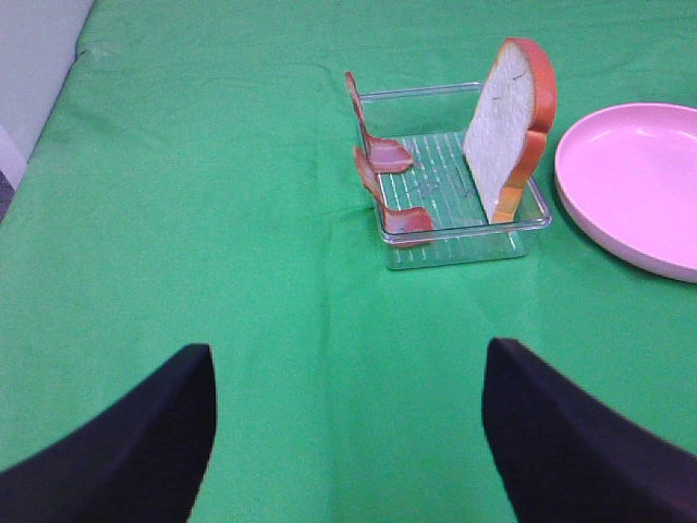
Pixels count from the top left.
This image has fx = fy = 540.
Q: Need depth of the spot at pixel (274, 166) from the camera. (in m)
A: About 0.535m
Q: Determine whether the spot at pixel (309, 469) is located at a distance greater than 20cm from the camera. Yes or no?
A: Yes
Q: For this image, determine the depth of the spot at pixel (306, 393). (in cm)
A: About 37.9cm
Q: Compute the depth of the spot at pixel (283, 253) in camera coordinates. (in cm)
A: About 46.2cm
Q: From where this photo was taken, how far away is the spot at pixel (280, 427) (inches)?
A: About 14.3in
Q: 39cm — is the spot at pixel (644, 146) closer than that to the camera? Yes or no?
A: No
